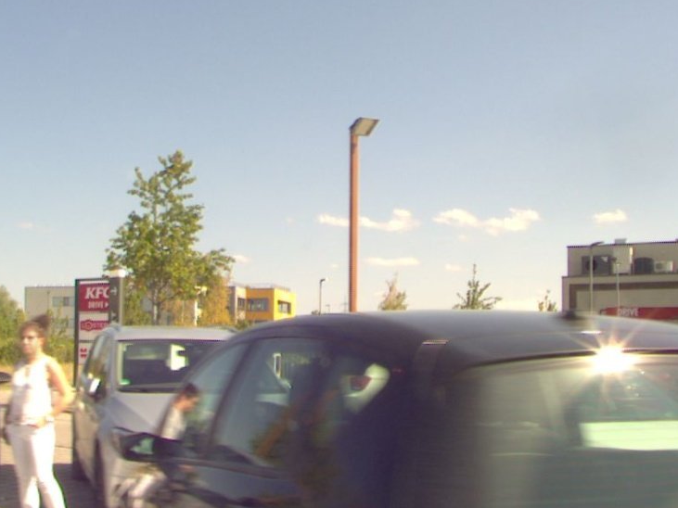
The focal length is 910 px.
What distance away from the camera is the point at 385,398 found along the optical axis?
2.20 m

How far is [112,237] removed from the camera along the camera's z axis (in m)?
21.8

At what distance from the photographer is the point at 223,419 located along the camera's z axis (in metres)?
3.13

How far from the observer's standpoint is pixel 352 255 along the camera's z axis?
1921 centimetres

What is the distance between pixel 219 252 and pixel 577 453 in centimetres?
1921

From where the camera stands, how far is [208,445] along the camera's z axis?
3.15 meters

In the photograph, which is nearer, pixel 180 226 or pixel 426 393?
pixel 426 393

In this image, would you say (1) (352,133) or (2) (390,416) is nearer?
(2) (390,416)

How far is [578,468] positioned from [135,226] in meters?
20.2

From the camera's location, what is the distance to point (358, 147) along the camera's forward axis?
19.5m

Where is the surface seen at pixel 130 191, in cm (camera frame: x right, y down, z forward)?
(-523, -150, 2235)

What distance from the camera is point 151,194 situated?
22861 millimetres

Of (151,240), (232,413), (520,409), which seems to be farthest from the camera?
(151,240)

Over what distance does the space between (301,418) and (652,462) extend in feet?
4.46

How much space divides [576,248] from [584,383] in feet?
238

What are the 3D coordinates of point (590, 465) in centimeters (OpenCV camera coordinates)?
(95, 79, 358)

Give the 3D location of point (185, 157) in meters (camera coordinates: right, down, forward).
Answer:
(-3.95, -2.37, 23.23)

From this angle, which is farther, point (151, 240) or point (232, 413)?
point (151, 240)

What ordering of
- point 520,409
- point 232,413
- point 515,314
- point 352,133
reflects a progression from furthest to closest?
point 352,133 → point 232,413 → point 515,314 → point 520,409

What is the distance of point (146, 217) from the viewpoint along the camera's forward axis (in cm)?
2181

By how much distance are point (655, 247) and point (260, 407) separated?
71.3 m

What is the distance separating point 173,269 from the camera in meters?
21.5

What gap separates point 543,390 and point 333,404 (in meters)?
0.66
